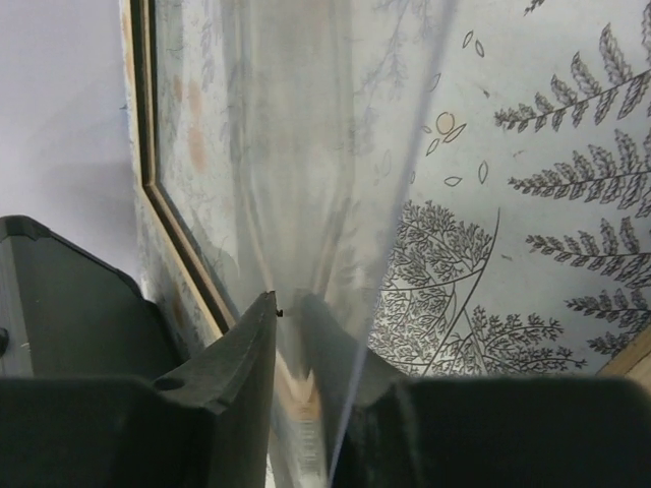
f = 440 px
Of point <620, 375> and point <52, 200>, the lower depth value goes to point <620, 375>.
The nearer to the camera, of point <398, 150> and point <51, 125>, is point <398, 150>.
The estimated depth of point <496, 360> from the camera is 0.15 m.
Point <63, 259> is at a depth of 0.46 m.
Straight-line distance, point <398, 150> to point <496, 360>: 0.08 m.
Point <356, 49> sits 0.17 m from the camera.
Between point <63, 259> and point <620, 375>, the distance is 0.50 m.
